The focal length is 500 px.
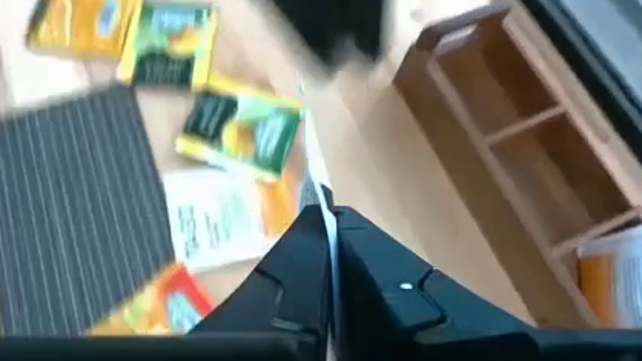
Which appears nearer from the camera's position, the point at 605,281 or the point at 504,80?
the point at 605,281

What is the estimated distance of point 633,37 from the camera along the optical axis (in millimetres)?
1467

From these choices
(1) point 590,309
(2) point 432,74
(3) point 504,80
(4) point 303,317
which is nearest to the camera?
(4) point 303,317

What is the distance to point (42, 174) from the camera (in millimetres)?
323

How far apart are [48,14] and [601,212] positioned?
0.424 m

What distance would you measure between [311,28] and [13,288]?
0.975ft

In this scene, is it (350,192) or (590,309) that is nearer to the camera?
(590,309)

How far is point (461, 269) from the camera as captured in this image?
1.119 ft

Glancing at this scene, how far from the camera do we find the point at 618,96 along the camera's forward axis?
0.386 metres

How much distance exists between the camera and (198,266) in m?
0.317

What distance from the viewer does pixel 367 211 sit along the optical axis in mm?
346

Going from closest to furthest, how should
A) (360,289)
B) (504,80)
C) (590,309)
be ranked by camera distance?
1. (360,289)
2. (590,309)
3. (504,80)

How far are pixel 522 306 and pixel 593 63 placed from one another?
0.197 metres

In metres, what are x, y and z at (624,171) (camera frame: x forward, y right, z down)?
(0.382, 0.223, -0.007)

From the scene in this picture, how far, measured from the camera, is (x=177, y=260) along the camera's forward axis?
12.42 inches

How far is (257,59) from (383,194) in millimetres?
139

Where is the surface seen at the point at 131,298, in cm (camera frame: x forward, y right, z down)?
(30.5, -11.7, 7.2)

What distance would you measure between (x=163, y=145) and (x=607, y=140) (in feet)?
1.084

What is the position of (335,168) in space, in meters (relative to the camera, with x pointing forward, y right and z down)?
(0.353, 0.009, -0.009)

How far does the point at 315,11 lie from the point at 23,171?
1.020ft

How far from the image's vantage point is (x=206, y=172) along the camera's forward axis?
1.113 feet

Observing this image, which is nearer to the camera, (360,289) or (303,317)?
(303,317)

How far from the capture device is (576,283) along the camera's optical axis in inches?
12.84
